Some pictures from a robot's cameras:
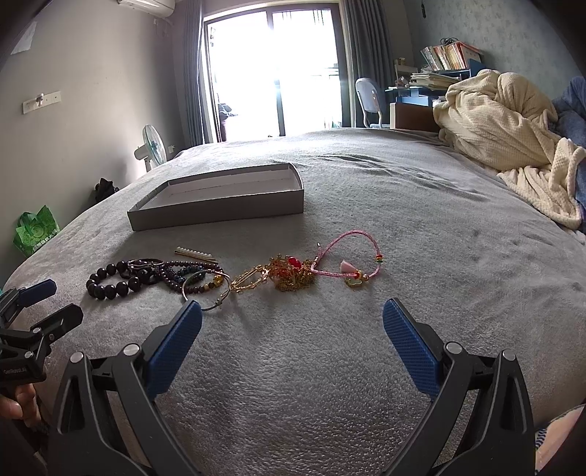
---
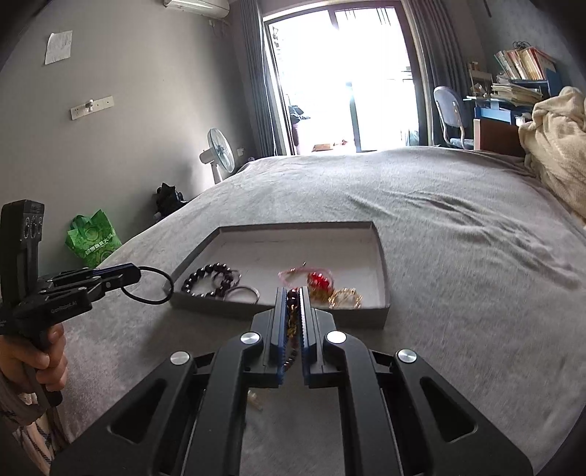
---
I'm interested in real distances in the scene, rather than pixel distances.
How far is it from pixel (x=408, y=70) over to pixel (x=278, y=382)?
Approx. 282.7 centimetres
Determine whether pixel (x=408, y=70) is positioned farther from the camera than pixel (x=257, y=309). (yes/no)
Yes
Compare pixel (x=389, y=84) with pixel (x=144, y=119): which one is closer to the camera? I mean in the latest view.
Pixel (x=144, y=119)
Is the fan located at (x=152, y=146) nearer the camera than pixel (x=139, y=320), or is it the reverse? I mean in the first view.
Pixel (x=139, y=320)
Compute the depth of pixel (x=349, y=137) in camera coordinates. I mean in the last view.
Approx. 257.6 centimetres
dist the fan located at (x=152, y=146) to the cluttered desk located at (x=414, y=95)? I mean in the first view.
Approx. 219.0 centimetres
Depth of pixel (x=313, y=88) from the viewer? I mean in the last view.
Approx. 242.9 centimetres
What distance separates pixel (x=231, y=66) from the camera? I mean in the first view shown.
Approx. 228.4 centimetres
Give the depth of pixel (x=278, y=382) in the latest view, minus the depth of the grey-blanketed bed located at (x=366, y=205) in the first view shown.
-26.8 centimetres
